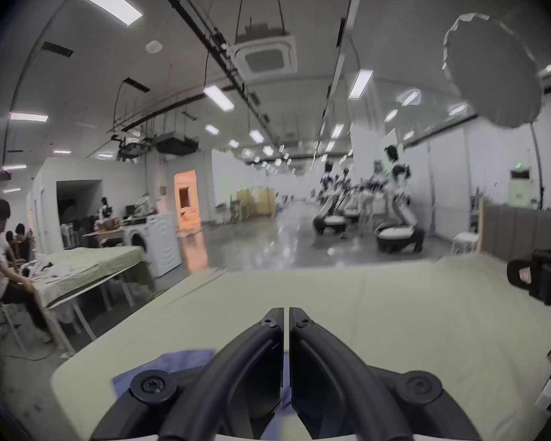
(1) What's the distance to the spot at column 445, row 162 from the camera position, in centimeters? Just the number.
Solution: 207.6
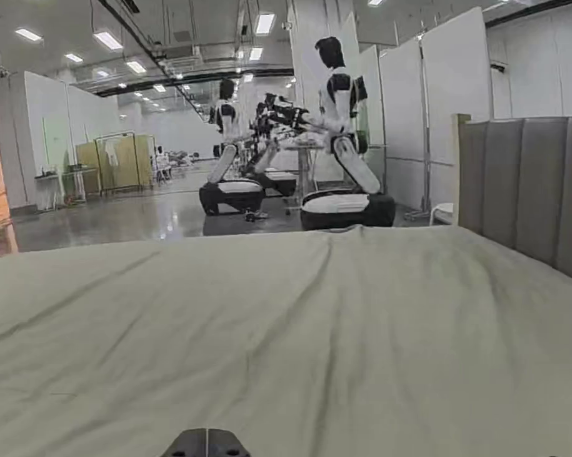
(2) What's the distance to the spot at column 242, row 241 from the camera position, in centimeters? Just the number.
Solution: 100.9
